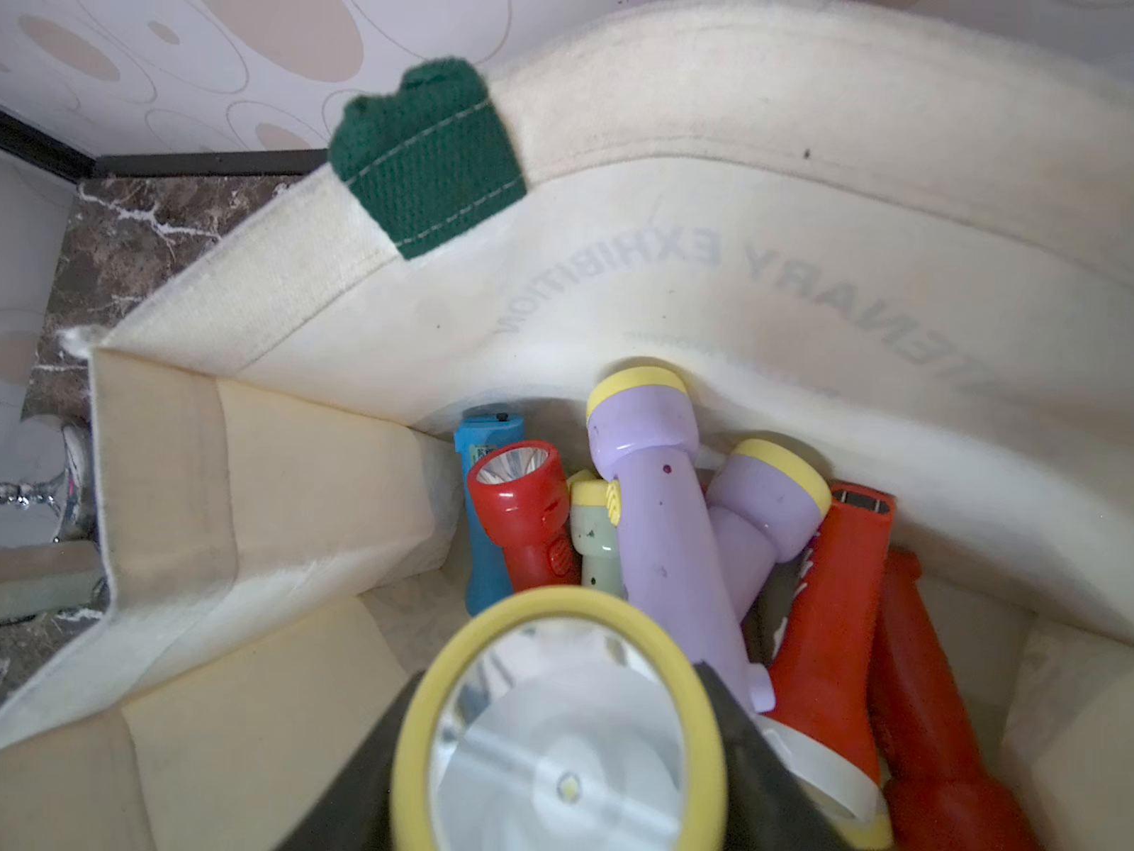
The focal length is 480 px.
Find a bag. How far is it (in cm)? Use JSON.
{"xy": [915, 237], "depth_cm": 9.4}
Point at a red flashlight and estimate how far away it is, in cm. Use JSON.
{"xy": [518, 488], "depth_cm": 20.9}
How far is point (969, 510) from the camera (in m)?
0.168
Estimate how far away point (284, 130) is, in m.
0.423
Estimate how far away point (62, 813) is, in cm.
11.7
